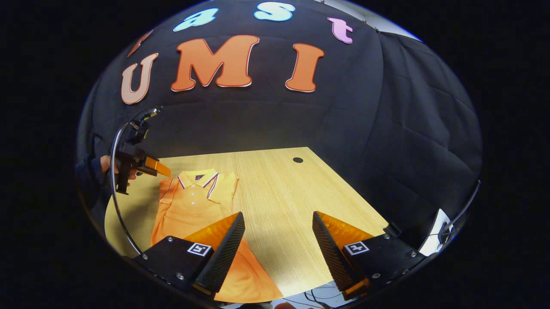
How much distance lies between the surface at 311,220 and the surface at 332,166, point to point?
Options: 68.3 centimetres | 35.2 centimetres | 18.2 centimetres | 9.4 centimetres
68.3 centimetres
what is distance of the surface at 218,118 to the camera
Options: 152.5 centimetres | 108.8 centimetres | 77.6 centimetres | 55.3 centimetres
55.3 centimetres
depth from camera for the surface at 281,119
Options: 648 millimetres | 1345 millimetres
648 millimetres
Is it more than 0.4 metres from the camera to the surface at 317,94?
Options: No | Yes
Yes
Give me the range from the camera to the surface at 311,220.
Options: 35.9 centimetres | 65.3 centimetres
35.9 centimetres
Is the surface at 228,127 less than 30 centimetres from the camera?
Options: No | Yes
No
